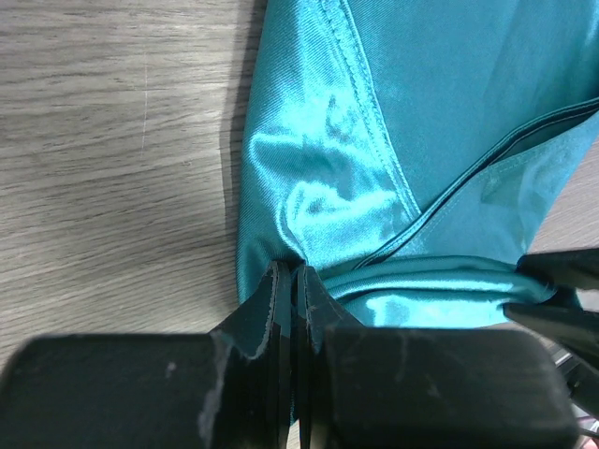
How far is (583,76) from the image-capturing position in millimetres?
215

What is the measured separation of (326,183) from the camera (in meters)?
0.149

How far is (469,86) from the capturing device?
0.173 metres

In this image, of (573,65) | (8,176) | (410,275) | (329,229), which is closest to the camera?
(8,176)

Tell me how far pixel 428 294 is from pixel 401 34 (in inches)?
4.82

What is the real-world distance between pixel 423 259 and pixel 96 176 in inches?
5.99

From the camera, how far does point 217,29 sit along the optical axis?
0.357ft

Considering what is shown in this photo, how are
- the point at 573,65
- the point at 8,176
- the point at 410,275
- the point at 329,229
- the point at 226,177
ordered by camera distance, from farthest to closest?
the point at 573,65 → the point at 410,275 → the point at 329,229 → the point at 226,177 → the point at 8,176

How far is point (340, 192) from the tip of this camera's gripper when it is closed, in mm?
38

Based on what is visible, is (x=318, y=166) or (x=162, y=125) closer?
(x=162, y=125)

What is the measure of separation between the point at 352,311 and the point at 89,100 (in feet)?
0.431

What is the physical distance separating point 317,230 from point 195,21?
0.284 ft

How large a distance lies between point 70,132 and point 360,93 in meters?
0.100

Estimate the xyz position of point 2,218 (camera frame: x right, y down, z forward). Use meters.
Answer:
(-0.081, -0.002, 0.099)

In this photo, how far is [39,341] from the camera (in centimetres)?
3.3

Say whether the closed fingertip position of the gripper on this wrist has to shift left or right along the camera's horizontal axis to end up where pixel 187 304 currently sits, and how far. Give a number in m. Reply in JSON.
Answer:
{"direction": "left", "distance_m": 0.040}

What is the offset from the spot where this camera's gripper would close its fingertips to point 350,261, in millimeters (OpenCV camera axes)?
(27, -2, 21)

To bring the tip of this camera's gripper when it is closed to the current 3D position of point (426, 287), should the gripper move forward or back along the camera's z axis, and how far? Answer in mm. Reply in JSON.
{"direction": "forward", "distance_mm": 37}

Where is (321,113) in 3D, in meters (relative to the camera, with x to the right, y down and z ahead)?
(0.008, -0.042, 0.137)

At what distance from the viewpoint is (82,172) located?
10.5 cm

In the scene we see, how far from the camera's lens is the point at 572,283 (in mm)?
205

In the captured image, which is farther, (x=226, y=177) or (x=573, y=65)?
(x=573, y=65)

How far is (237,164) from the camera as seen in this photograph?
129mm

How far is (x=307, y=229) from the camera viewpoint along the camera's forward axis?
15.1cm

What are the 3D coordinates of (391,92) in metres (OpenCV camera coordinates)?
(0.038, -0.056, 0.151)

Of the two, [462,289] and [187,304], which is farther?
[462,289]

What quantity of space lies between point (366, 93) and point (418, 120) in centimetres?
3.4
